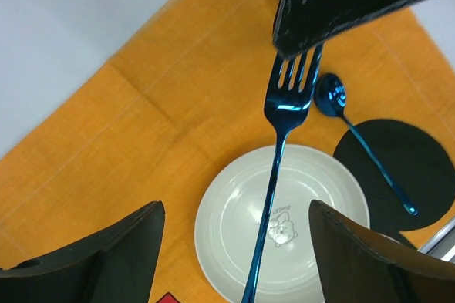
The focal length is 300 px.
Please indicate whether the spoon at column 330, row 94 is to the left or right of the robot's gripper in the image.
right

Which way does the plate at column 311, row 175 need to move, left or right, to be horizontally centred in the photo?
left

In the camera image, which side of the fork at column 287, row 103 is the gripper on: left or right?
left

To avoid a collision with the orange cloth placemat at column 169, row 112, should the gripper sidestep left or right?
right

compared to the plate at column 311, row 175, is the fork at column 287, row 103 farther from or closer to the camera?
closer

